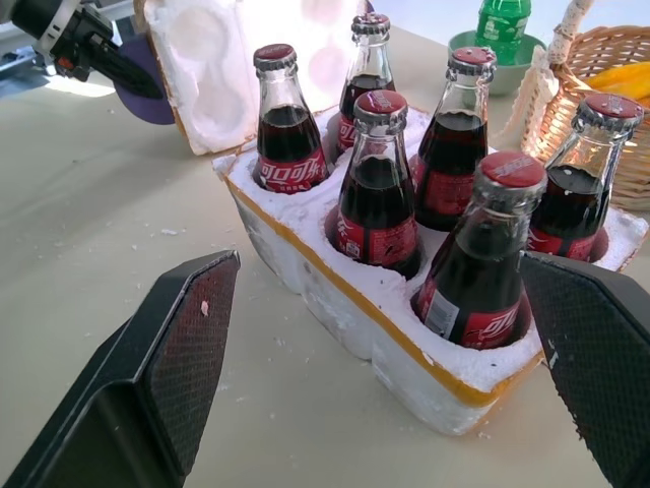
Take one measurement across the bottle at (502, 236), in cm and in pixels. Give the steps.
Actual span ~ 9.3 cm
Endpoints: (451, 341), (539, 163)
Span in pixels = sqrt((539 - 451)**2 + (341 - 163)**2) = 199 px
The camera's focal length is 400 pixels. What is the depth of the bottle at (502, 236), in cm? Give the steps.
Depth = focal length * actual span / span in pixels = 400 * 9.3 / 199 = 18.7 cm
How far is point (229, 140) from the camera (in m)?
0.493
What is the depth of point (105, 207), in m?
0.458
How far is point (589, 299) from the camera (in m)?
0.073
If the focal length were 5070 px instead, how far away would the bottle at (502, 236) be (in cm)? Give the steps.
Depth = focal length * actual span / span in pixels = 5070 * 9.3 / 199 = 236.9 cm
